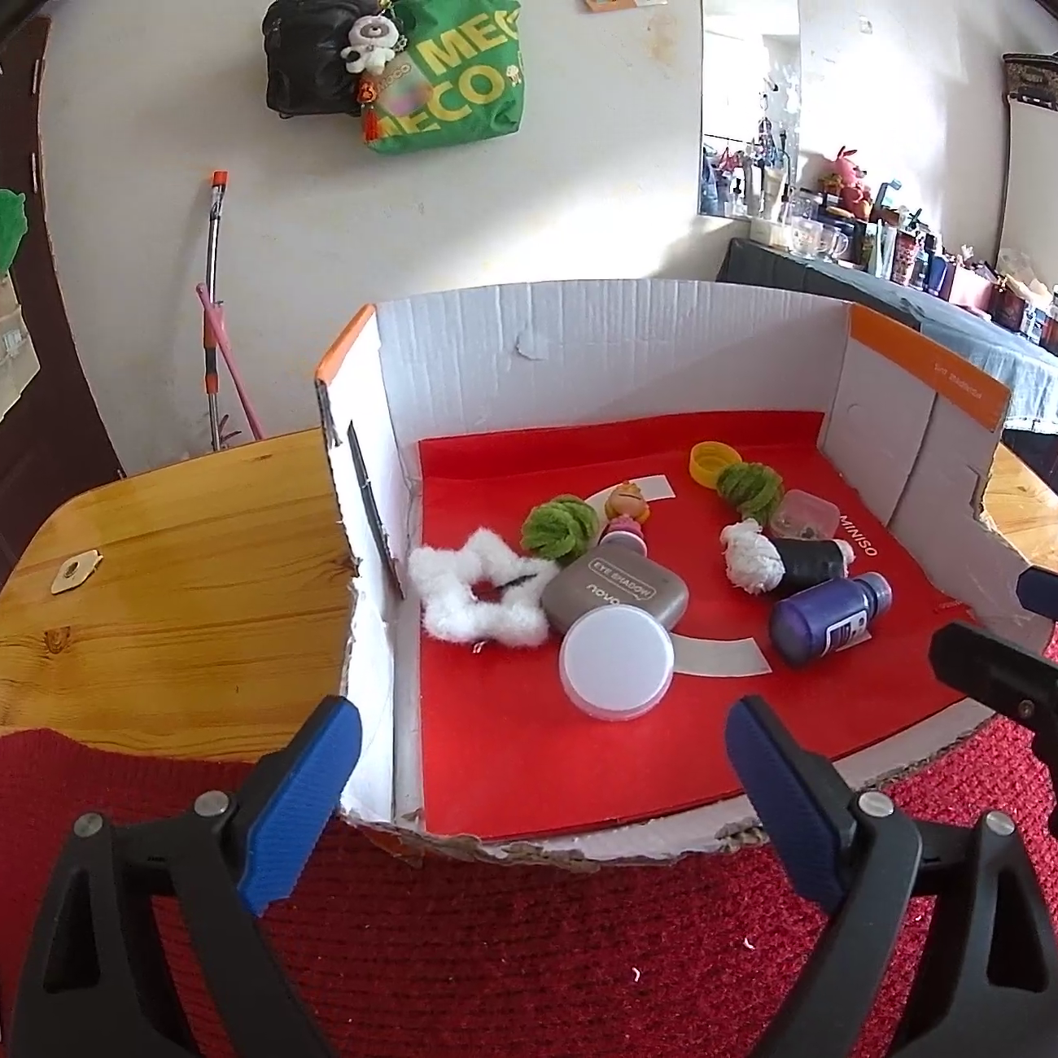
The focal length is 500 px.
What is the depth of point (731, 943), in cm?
10.8
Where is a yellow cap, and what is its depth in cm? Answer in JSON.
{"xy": [706, 456], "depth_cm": 27.2}
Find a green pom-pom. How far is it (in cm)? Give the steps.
Location: (561, 526)
Endpoints: (544, 558), (575, 496)
Span in the image = √((575 - 544)² + (558 - 496)²) = 69 px
Real span ≈ 3.1 cm
Distance = focal length · real span / span in the image = 500 · 3.1 / 69 = 22.5 cm
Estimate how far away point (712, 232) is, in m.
1.027
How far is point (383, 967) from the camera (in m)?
0.107
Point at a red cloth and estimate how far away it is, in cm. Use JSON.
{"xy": [443, 956], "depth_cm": 11.1}
